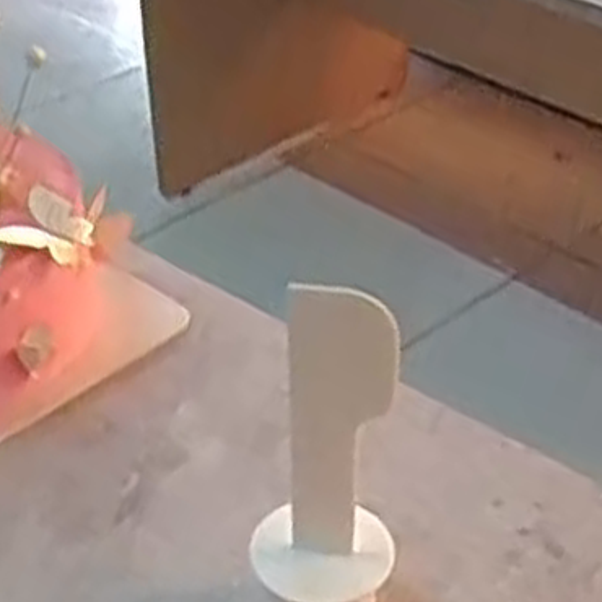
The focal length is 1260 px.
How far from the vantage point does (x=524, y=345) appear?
1529mm

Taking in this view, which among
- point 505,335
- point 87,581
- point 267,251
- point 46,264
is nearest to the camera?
point 87,581

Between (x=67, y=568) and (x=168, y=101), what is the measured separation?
48.78 inches

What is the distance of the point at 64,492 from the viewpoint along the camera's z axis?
59.9 cm

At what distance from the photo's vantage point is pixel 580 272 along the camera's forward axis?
65.75 inches

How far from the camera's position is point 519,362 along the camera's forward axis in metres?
1.55

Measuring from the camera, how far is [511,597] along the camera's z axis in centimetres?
55.0

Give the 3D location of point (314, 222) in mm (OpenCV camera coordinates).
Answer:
(18, -104, 1703)

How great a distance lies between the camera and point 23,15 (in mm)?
2146

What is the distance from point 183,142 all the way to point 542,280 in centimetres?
52.9

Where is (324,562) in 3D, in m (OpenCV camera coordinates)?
(0.010, 0.105, 0.502)

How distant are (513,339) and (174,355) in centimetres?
91.3

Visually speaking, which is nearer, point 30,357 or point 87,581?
point 87,581

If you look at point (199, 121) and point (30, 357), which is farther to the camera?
point (199, 121)

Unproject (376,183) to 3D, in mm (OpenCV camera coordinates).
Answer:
(97, -151, 1656)

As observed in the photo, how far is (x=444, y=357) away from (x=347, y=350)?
1137mm

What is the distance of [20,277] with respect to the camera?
615 millimetres

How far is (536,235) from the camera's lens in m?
1.64

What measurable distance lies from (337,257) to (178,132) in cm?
28.2

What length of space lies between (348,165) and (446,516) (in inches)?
43.62

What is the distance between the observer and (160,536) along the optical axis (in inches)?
22.59

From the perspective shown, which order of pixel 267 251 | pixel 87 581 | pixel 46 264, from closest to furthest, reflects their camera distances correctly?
pixel 87 581, pixel 46 264, pixel 267 251
